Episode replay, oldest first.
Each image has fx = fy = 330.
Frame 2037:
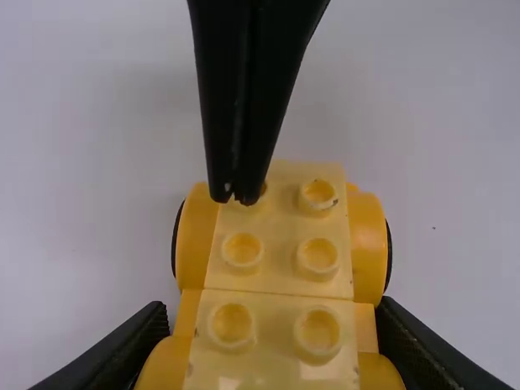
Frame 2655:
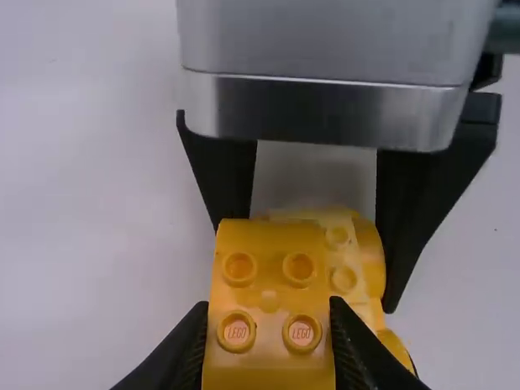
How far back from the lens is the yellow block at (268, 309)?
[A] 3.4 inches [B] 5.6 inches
[A]
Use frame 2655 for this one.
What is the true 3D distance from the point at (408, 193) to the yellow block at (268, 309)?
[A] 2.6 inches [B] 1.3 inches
[A]
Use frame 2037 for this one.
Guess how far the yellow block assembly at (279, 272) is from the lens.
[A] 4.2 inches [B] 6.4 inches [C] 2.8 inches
[C]
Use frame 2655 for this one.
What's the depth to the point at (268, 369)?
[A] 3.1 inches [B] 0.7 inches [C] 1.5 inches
[A]
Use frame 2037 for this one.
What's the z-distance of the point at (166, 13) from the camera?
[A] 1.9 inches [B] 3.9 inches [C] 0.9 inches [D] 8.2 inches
[D]
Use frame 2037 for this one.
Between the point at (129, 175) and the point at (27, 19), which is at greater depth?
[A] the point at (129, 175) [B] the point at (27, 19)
[B]
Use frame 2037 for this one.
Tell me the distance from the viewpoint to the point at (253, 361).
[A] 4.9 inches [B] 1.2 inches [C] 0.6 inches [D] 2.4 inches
[D]
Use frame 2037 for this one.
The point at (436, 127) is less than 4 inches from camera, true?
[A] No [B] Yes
[A]
